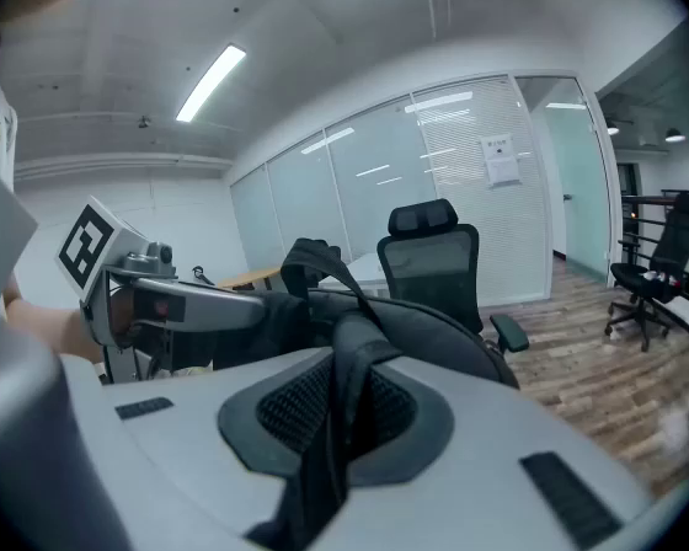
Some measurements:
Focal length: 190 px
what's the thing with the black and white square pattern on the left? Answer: it's a printed square marker, like the kind used for camera tracking.
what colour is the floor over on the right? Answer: mixed brown and greyish wood tones
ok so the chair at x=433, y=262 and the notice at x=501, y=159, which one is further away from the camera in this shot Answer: The notice
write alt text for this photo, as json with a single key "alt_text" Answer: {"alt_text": "wide-angle view of an office with a black strap over a pale grey surface up close, mesh-backed chairs, and a glass partition behind"}
